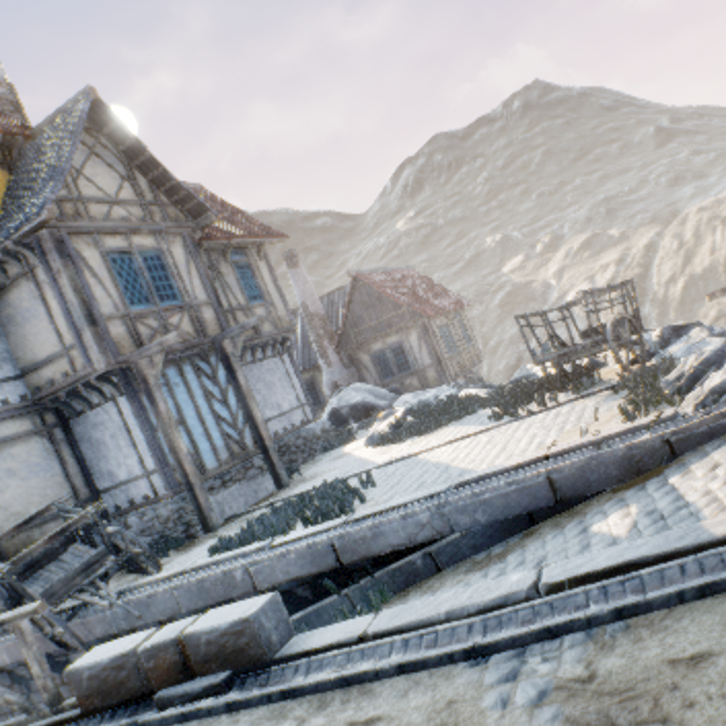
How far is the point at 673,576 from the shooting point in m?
3.97

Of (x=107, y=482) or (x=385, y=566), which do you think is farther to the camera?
(x=107, y=482)

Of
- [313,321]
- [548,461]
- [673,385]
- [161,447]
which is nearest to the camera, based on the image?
[548,461]

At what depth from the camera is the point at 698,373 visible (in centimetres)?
866

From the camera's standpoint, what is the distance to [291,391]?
2150 centimetres

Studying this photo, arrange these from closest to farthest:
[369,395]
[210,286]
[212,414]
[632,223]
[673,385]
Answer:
[673,385] < [212,414] < [210,286] < [369,395] < [632,223]

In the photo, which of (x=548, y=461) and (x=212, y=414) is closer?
(x=548, y=461)

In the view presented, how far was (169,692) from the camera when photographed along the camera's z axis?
563cm

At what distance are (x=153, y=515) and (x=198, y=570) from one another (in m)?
4.64

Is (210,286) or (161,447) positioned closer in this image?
(161,447)

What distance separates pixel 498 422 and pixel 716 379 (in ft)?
17.9

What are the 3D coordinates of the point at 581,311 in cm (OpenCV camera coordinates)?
(1988, -461, 5763)

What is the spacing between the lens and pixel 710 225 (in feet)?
181

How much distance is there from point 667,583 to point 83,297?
13022 mm

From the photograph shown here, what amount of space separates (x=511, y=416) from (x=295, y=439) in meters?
9.50

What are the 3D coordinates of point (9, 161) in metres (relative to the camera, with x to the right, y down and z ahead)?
(-7.94, -4.58, 16.25)

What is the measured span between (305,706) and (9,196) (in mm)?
14468

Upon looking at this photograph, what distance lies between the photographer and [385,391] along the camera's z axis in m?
27.2

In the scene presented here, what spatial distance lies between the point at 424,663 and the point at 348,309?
2532cm

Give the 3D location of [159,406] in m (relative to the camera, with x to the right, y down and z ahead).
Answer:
(-4.15, 0.92, 14.34)

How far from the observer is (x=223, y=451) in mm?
16074

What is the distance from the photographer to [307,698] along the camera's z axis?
186 inches

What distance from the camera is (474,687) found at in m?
3.86
